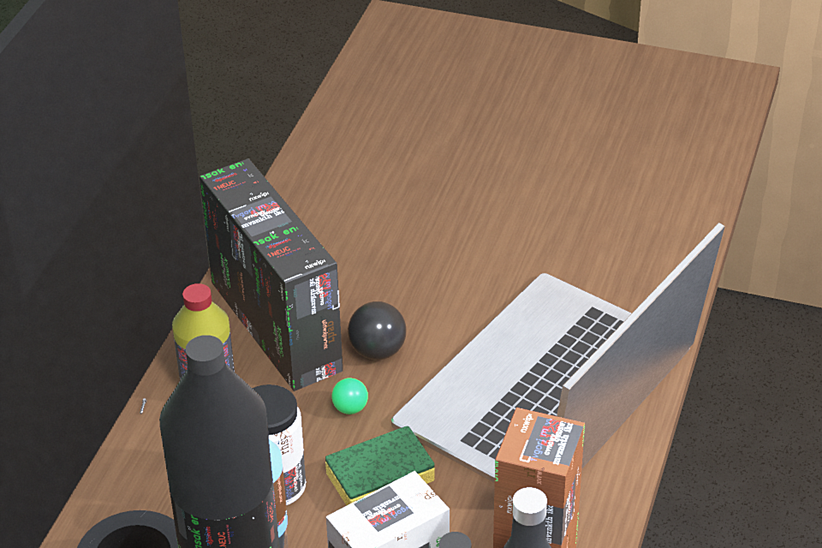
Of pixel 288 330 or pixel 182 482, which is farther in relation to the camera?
pixel 288 330

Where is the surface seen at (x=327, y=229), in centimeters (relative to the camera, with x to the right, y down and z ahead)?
(-10.3, -5.4, 226.9)

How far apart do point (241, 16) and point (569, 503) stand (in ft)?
9.068

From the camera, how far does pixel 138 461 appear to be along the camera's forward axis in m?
1.985

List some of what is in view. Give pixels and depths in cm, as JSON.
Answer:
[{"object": "ball", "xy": [377, 330], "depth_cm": 205.0}, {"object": "box", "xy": [272, 273], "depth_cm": 197.6}]

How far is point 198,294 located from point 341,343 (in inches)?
7.13

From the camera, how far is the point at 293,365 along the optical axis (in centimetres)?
203.3

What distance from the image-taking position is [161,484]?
1.959 m

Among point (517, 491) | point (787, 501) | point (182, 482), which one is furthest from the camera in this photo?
point (787, 501)

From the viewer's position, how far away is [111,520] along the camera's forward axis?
186.0 cm

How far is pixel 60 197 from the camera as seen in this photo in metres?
2.523

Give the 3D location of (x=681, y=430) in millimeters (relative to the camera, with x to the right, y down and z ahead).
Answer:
(486, 281, 3301)

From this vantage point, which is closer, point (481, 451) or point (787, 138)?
point (481, 451)

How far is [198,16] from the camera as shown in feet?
14.165

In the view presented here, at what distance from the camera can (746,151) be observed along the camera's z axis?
2372mm

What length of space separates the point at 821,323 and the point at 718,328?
7.78 inches

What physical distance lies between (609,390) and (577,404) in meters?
0.081

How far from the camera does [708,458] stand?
324.9cm
